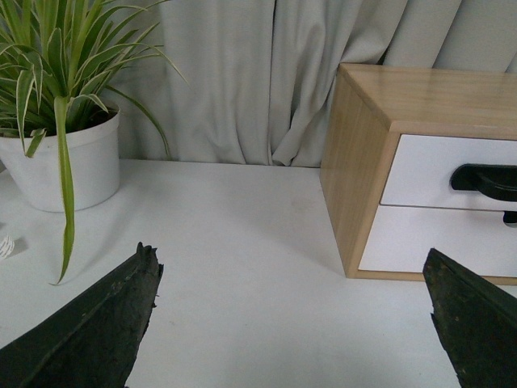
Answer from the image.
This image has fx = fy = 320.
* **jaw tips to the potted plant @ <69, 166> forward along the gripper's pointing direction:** 10.0 in.
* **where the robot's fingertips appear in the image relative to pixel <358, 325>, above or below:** Above.
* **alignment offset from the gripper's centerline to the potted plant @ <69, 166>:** 8.7 in left; 3.1 in down.
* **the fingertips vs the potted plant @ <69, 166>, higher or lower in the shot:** Lower.
